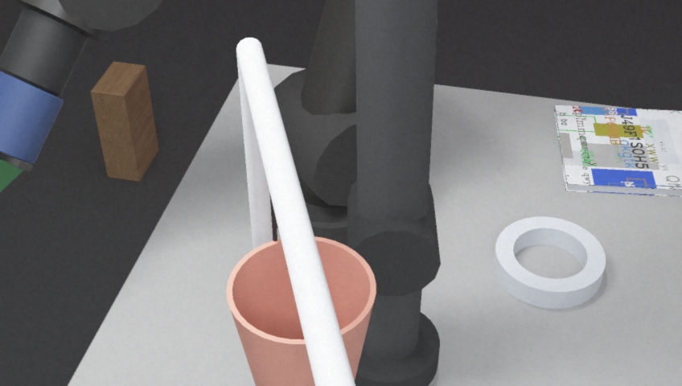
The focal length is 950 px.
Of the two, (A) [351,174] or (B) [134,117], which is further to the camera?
(B) [134,117]

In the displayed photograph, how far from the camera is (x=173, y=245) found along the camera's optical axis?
1.02 metres

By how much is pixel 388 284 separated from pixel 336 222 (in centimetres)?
23.3

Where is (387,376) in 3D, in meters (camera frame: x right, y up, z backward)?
(0.041, -0.164, -0.844)

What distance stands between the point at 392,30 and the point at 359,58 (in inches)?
1.74

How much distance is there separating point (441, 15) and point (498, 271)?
2.36 m

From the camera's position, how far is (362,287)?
1.702 feet

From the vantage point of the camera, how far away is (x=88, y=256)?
2329mm

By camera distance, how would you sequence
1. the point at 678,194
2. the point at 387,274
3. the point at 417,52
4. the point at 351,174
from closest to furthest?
the point at 417,52
the point at 387,274
the point at 351,174
the point at 678,194

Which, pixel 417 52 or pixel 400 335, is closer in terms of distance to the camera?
pixel 417 52

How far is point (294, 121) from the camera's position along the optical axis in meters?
0.97

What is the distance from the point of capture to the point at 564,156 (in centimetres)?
112.5

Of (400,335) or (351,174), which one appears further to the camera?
(351,174)

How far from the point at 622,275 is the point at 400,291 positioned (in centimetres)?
32.1

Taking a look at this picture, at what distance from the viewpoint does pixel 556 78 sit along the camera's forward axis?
2.93 m

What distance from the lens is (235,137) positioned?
3.849 ft

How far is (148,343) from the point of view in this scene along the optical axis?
91.8 centimetres

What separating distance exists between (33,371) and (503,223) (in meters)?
1.36

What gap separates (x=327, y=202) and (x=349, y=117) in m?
0.09

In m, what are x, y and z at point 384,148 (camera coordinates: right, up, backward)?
(0.032, 0.033, -0.702)

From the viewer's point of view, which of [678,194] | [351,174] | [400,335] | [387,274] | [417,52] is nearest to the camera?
[417,52]

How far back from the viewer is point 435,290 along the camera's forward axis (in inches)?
38.28

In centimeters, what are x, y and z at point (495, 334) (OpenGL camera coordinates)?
(15.1, -13.8, -92.7)
